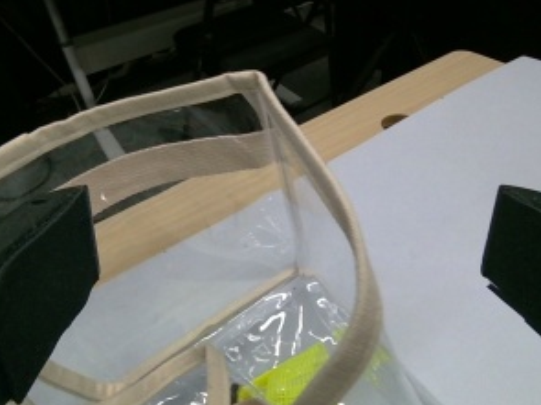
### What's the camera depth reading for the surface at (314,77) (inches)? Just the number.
71.6

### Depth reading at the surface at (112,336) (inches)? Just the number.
12.3

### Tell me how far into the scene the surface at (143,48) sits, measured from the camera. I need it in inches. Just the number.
60.8

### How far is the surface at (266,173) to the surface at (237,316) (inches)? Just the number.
7.5

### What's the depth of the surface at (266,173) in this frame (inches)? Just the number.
18.0

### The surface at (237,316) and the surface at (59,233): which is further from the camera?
surface at (237,316)

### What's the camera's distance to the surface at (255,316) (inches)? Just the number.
12.2

